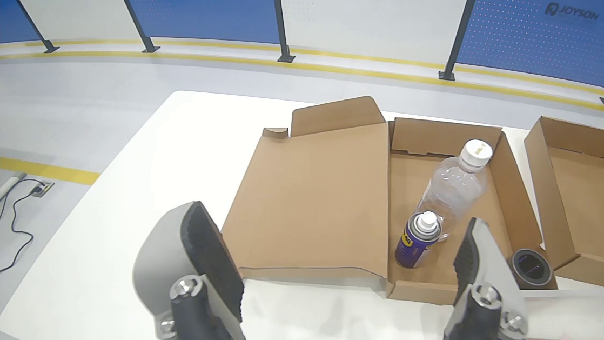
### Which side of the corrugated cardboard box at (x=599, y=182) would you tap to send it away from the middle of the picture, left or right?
Left

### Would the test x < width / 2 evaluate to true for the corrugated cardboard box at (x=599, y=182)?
No

